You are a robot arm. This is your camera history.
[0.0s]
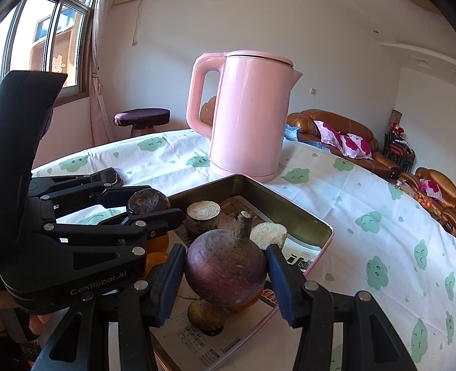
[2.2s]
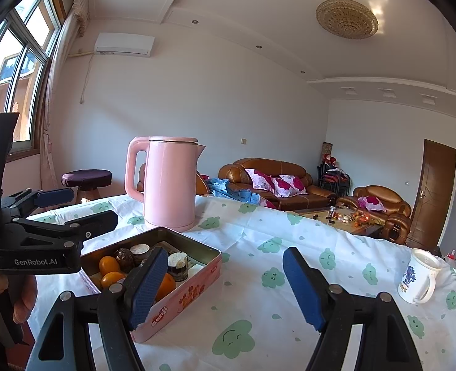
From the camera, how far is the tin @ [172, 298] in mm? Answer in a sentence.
The tin @ [172, 298] lies at roughly 192 millimetres from the camera.
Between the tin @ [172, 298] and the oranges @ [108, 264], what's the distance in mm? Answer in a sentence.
The actual distance between the tin @ [172, 298] and the oranges @ [108, 264] is close to 122 millimetres.
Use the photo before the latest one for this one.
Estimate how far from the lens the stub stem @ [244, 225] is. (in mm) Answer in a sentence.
The stub stem @ [244, 225] has a depth from the camera of 100 millimetres.
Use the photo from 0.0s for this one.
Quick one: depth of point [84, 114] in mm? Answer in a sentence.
Measured from the camera, point [84, 114] is 1463 millimetres away.
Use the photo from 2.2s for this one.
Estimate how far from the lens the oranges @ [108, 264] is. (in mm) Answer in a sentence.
From the lens, the oranges @ [108, 264] are about 228 millimetres away.
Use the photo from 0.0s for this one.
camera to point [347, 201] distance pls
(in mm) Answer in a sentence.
The z-distance from the camera to point [347, 201] is 309 millimetres.
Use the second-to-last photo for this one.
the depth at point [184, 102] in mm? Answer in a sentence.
Point [184, 102] appears at a camera distance of 2149 millimetres.
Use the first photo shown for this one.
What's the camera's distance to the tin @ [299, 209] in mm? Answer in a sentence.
The estimated depth of the tin @ [299, 209] from the camera is 207 millimetres.
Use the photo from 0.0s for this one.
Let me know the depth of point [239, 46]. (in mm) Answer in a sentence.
The distance between the camera and point [239, 46] comes out to 1925 millimetres.
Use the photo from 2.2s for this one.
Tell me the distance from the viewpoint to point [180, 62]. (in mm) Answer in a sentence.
The camera sees point [180, 62] at a depth of 2237 millimetres.
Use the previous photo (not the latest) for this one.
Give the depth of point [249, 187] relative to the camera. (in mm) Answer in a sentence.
The depth at point [249, 187] is 258 millimetres.
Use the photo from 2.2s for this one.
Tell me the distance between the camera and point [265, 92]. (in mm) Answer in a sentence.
The distance between the lens and point [265, 92] is 3094 millimetres.
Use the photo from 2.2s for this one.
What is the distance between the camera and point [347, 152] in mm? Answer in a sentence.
The range from the camera to point [347, 152] is 3787 millimetres.
